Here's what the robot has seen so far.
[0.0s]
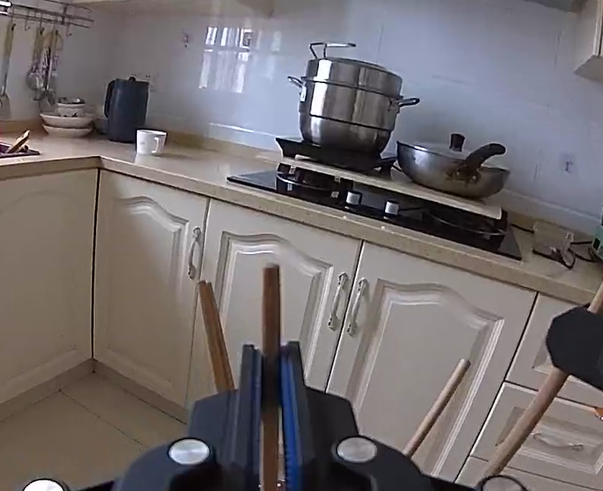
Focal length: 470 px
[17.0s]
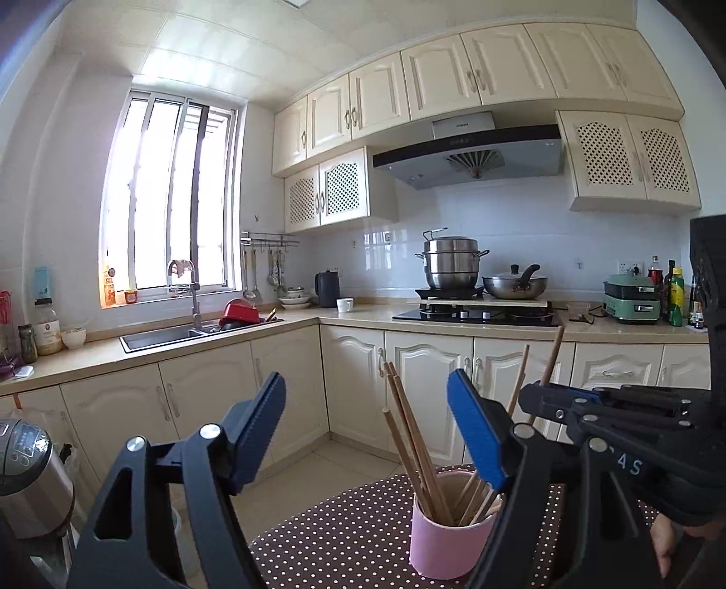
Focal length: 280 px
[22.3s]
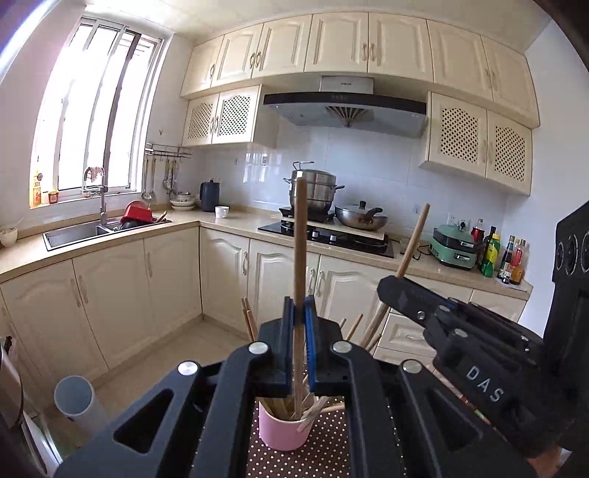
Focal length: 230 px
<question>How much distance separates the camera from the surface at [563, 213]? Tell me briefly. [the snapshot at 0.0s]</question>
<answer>Close to 1.34 m.</answer>
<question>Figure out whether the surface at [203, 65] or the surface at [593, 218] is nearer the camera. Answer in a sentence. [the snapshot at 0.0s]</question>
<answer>The surface at [593, 218] is closer to the camera.</answer>
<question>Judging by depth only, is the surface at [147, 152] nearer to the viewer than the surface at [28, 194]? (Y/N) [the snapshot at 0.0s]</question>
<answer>N.</answer>
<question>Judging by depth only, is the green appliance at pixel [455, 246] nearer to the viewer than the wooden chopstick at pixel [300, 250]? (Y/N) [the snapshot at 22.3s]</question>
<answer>N.</answer>
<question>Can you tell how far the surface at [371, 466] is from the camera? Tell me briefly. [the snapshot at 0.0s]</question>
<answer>Approximately 0.07 m.</answer>
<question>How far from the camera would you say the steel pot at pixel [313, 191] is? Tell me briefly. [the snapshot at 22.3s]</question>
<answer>Approximately 1.28 m.</answer>
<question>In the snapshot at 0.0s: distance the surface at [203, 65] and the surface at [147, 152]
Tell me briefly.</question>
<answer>Somewhere around 0.47 m.</answer>
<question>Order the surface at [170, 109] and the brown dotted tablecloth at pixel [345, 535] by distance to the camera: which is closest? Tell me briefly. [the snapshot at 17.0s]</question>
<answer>Going with the brown dotted tablecloth at pixel [345, 535].</answer>
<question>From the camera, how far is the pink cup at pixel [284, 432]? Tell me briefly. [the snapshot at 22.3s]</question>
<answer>Approximately 0.24 m.</answer>
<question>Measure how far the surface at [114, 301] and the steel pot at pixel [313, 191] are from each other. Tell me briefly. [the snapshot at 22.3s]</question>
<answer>1.28 m or so.</answer>
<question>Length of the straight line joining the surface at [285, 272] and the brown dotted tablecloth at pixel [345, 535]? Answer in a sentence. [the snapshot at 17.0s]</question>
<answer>The distance is about 1.85 m.</answer>
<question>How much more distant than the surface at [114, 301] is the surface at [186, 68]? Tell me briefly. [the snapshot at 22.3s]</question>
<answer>About 0.43 m further away.</answer>
